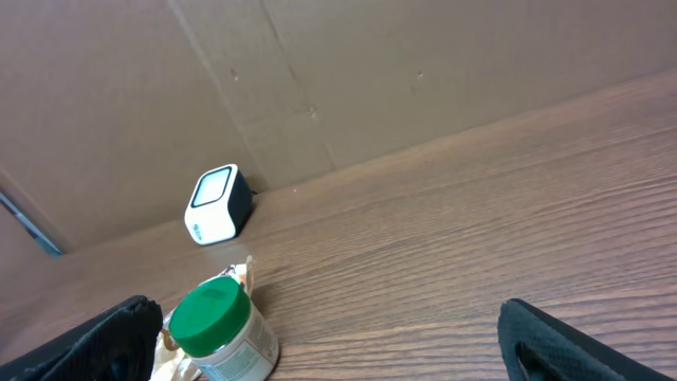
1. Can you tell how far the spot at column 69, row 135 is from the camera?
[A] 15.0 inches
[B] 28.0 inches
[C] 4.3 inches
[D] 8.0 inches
[B]
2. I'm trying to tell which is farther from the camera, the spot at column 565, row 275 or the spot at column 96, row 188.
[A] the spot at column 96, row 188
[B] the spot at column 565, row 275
[A]
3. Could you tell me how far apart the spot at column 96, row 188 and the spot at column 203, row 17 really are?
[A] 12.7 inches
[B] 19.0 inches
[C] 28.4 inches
[B]
